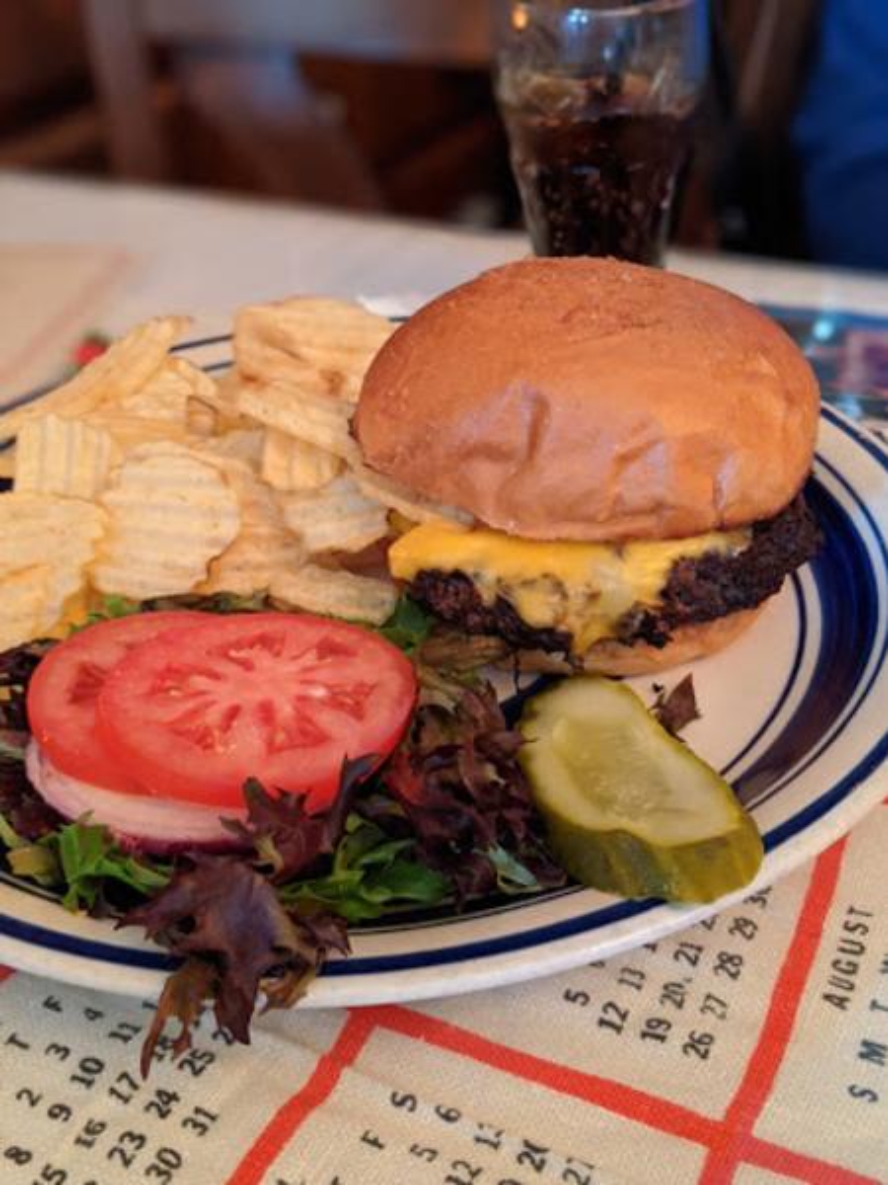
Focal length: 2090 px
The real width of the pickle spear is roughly thirty-five millimetres.
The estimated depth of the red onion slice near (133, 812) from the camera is four hundred twenty-six millimetres.
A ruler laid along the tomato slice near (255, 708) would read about sixty-five millimetres.
